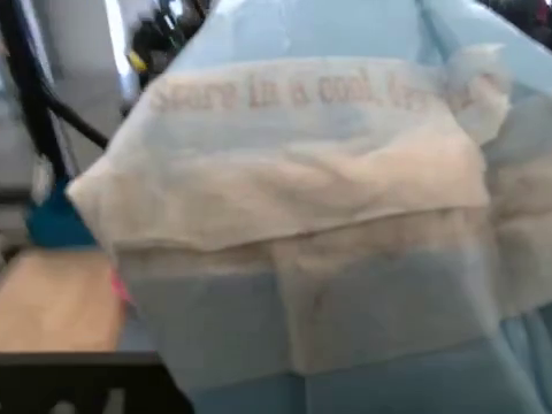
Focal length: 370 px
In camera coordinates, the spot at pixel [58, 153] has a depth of 77.1 centimetres.
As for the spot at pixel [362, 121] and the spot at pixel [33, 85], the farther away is the spot at pixel [33, 85].
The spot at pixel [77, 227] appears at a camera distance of 64.4 centimetres.
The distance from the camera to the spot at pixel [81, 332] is 49.2 centimetres.
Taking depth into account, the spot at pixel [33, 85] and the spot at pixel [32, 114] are 5.5 centimetres apart.
